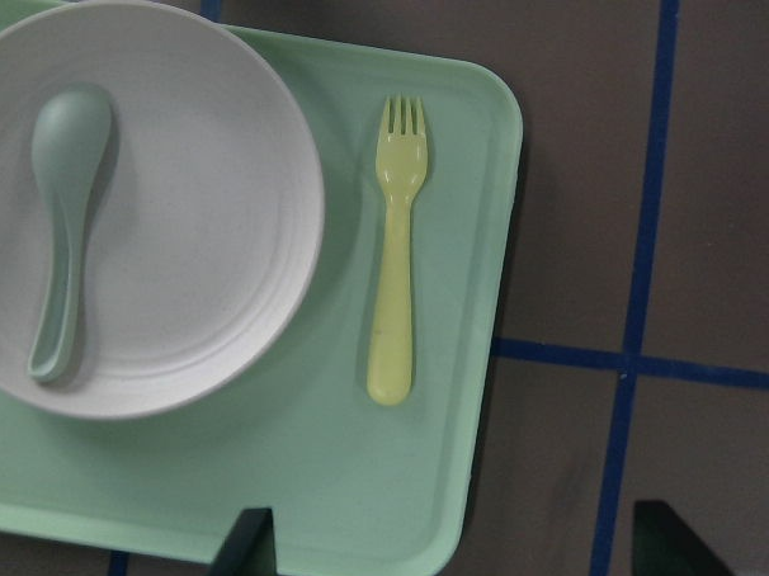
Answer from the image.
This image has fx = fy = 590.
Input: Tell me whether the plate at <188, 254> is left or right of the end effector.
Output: left
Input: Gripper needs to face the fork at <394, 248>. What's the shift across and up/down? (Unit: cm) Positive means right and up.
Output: -1.9, +7.3
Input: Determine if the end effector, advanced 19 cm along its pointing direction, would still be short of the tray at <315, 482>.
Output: no
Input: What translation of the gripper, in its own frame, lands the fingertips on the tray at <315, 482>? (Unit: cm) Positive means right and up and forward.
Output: -5.8, -4.4, +12.8
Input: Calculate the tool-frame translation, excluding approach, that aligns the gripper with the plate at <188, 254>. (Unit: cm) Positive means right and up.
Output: -12.1, +6.9
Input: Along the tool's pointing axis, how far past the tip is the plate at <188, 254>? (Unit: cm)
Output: 13.8
